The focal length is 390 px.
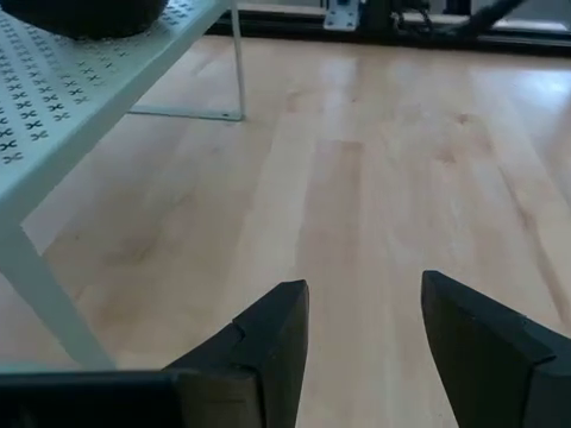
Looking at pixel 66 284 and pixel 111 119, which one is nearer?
pixel 111 119

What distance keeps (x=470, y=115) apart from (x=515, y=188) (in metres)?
0.134

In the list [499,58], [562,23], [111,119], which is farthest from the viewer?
[562,23]

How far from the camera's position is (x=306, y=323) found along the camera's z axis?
0.317 feet

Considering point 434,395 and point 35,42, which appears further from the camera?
point 35,42

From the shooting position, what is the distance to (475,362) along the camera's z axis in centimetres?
7.1

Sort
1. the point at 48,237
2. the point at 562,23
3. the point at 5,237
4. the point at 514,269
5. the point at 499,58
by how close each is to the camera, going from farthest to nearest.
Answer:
the point at 562,23 → the point at 499,58 → the point at 48,237 → the point at 514,269 → the point at 5,237

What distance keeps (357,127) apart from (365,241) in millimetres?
170

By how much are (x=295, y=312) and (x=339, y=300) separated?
18.5 centimetres

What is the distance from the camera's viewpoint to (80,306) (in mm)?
270

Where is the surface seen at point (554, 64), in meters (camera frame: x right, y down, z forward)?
(0.402, -0.223, 0.534)

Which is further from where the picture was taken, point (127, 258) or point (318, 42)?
point (318, 42)

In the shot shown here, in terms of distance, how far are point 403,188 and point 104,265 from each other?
0.252 m

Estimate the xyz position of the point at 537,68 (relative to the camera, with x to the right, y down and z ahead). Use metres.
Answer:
(0.367, -0.213, 0.525)

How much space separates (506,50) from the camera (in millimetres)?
560

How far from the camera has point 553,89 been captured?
0.480m

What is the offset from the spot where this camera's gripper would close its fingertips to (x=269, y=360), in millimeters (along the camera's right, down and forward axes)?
(-24, 4, -42)

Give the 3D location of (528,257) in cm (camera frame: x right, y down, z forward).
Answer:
(18.8, 3.4, 27.8)

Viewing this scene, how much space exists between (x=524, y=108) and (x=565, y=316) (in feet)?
1.001

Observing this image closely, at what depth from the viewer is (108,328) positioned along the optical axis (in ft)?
0.839

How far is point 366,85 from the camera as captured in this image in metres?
0.494

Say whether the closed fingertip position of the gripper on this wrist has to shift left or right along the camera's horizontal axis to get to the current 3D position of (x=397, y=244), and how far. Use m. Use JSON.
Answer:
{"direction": "right", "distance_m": 0.067}

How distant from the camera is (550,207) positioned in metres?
0.318

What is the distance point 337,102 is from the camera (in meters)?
0.462

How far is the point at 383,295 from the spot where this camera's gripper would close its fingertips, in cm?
16.5

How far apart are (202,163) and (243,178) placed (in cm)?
4.8

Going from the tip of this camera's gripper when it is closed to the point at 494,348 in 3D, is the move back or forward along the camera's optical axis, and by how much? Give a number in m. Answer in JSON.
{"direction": "back", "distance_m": 0.044}
